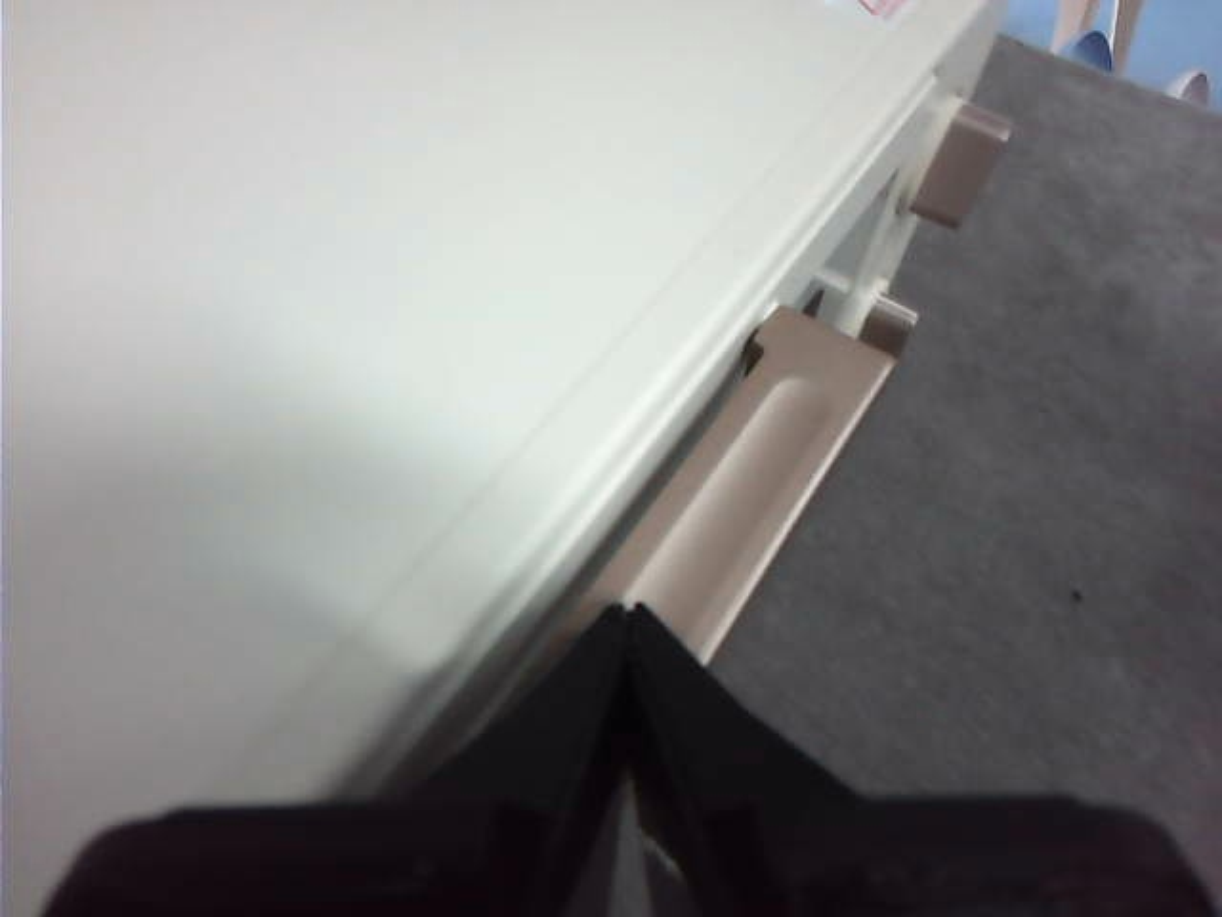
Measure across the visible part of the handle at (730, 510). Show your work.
True size: about 2.2 cm
Opposite edges: (675, 472), (779, 544)
Size in the image = sqrt((779 - 675)^2 + (544 - 472)^2) = 126 px
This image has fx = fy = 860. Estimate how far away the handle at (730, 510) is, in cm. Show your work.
Depth = focal length * true size / size in the image = 860 * 2.2 / 126 = 15.0 cm
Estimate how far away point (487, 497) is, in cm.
13.6
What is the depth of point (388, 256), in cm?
15.8
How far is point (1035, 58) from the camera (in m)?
0.55
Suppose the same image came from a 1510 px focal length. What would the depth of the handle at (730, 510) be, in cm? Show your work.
Depth = focal length * true size / size in the image = 1510 * 2.2 / 126 = 26.4 cm
